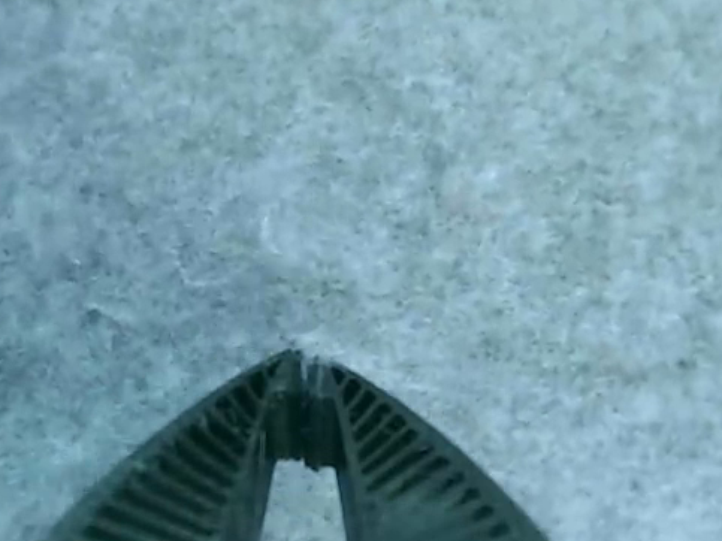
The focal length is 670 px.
Please determine how far apart the spot at x=100, y=172 and the spot at x=682, y=117 are. In inches, please. Round it. Say it as you would aloud. five inches
How far does the camera sit from the spot at x=682, y=117, in inches? Round it. Say it as you would aloud. six inches
How far is the spot at x=233, y=230 beyond the spot at x=343, y=387 as seen from the camera, in inches? Round it. Say it as you would aloud. one inch
Find the depth of the spot at x=100, y=172. In inches, please. Round it. Say it as you would aloud. six inches
Give the depth of the spot at x=30, y=117 relative to the camera. In inches, please. Round it. Say it as you would aloud. six inches
Distance of the spot at x=458, y=39 from the lens, in inches? Round it. Say it as you would aloud. six inches
please estimate depth for the spot at x=529, y=162
In inches, please. Round it. Say it as you would aloud. six inches
how far is it the spot at x=343, y=387 to the spot at x=529, y=162
In inches, please. Round it. Say it as you would aloud. three inches
